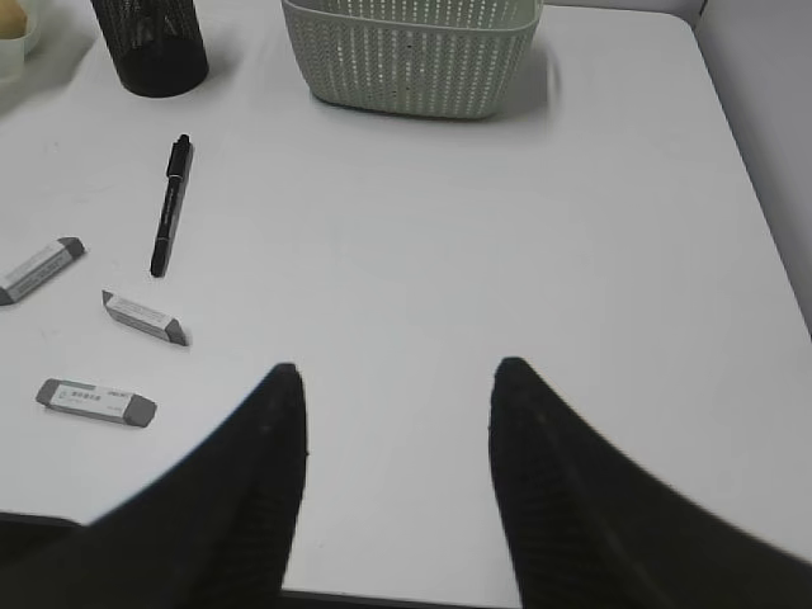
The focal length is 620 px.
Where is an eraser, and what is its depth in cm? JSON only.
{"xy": [66, 396], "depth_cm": 34.8}
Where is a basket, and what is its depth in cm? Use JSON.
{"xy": [424, 57], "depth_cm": 46.8}
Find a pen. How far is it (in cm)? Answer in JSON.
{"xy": [179, 161], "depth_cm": 47.1}
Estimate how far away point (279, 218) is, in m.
0.448
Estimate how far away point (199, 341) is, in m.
0.384
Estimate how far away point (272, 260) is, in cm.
42.5
